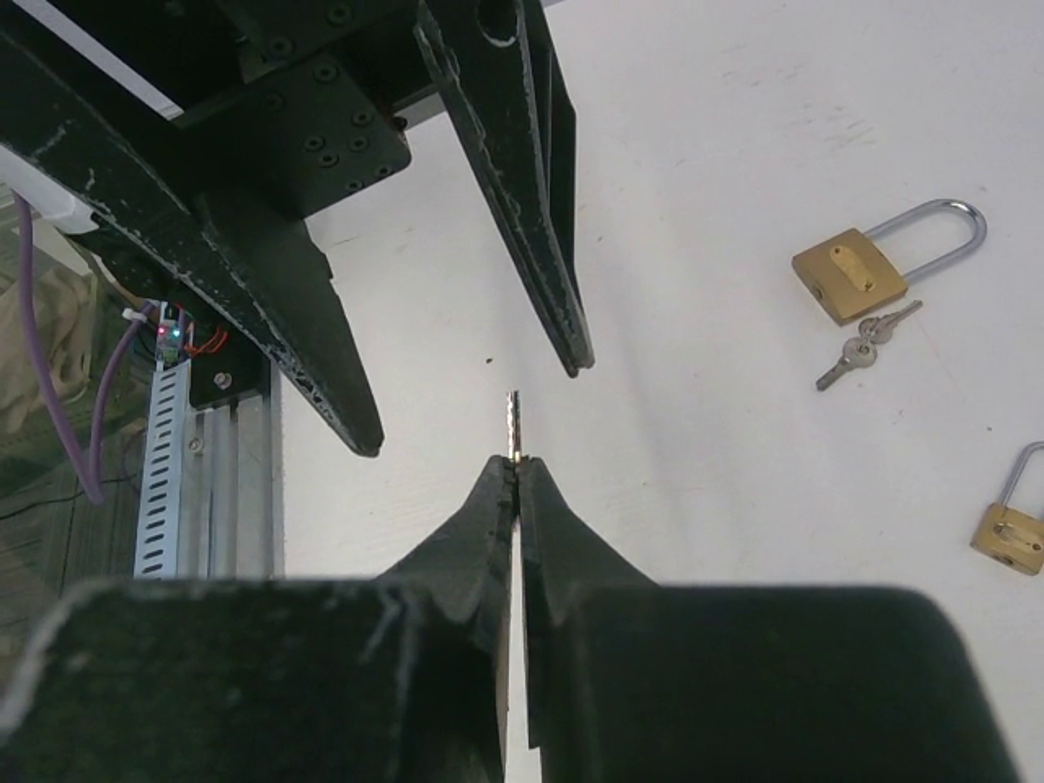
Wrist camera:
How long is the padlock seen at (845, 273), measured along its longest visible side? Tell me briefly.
It comes to about 12.3 centimeters.
